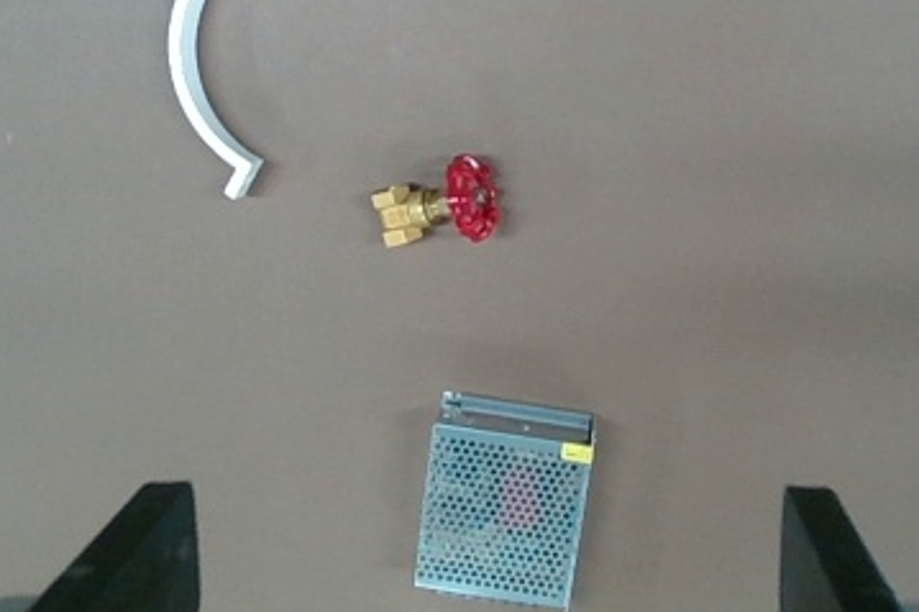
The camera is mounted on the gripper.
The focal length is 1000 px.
> Is the separation between the red-handled valve at column 472, row 201 and the tool tip below 21 centimeters?
No
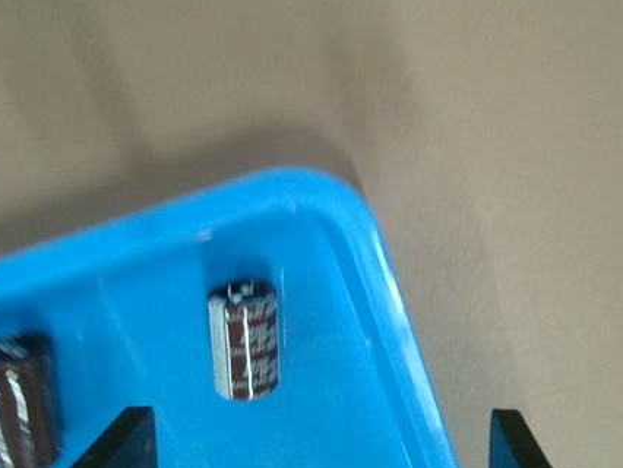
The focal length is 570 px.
> Is the separation between the capacitor at column 242, row 306 and the tool tip below 4 centimeters?
No
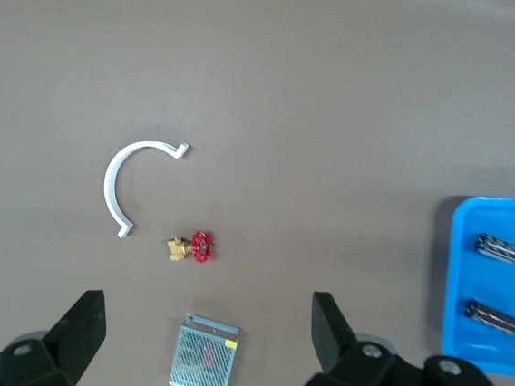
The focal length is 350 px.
> Is the separation between the white curved clip and the tool tip below 100 centimeters?
Yes
